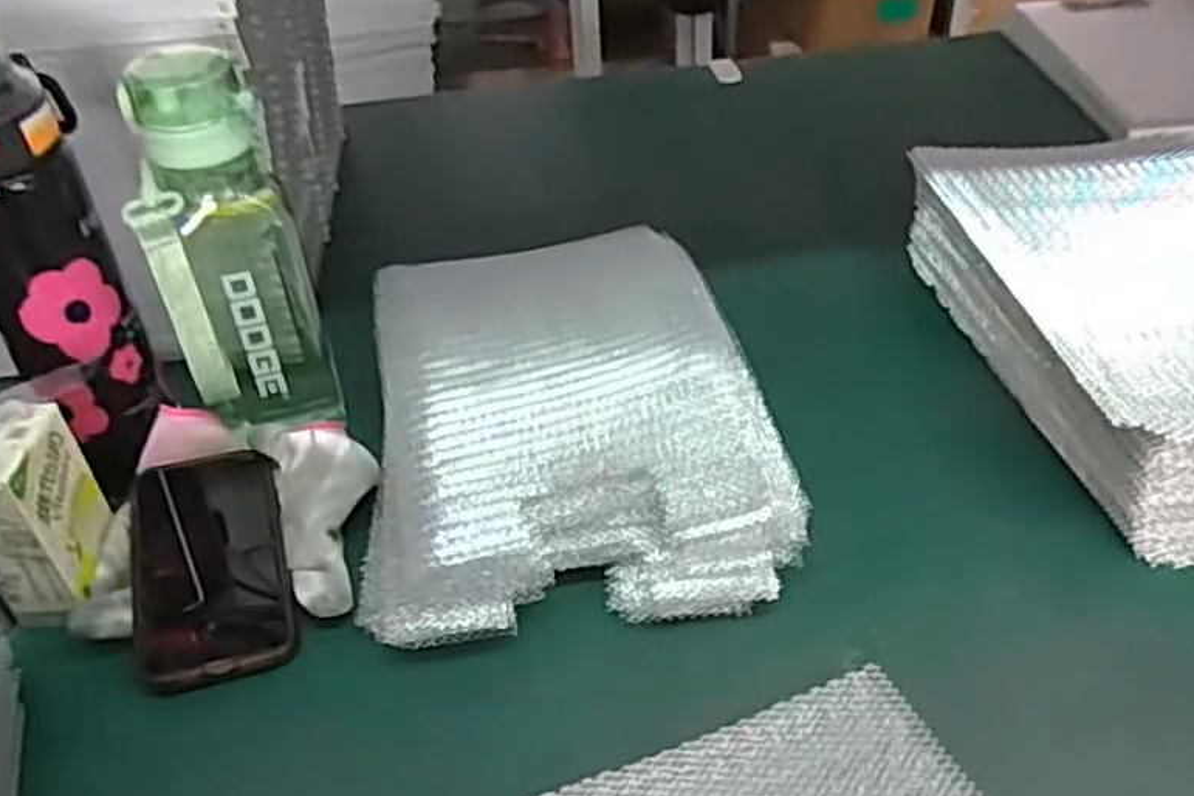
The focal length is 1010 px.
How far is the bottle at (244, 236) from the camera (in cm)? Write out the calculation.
Opposite edges: (155, 48), (281, 425)
Physical size ≈ 23.4 cm
Apparent size = √((281 - 155)² + (425 - 48)²) = 397 px
Distance from the camera = focal length × physical size / apparent size = 1010 × 23.4 / 397 = 59.5 cm
